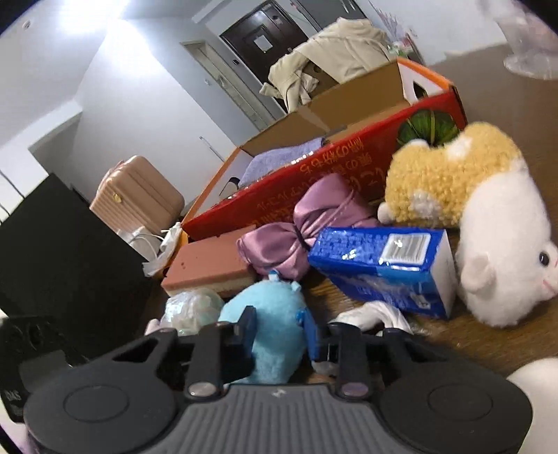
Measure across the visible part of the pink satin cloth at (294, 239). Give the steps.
Actual size: about 10.5 cm
Endpoints: (254, 268), (359, 194)
Apparent size = sqrt((359 - 254)^2 + (268 - 194)^2) = 128 px
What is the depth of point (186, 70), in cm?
237.8
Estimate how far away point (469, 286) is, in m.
0.09
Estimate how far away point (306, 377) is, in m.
0.14
